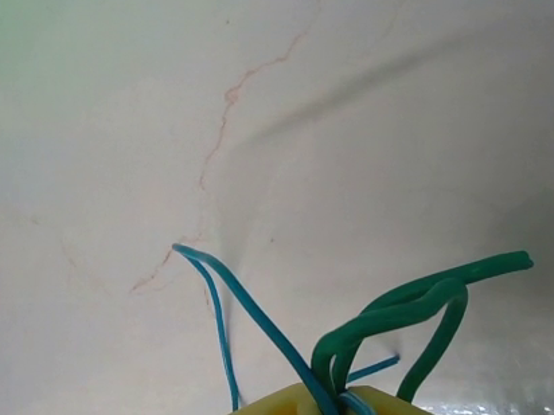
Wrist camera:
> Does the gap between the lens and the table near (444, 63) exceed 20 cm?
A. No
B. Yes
A
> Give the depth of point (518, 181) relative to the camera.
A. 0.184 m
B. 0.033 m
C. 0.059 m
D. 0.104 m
D
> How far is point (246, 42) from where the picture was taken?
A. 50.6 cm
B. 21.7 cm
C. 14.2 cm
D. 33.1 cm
C
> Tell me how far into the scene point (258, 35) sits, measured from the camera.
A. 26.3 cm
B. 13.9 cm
B
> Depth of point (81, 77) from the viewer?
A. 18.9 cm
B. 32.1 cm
A
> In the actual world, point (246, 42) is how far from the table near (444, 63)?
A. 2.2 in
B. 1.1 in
A
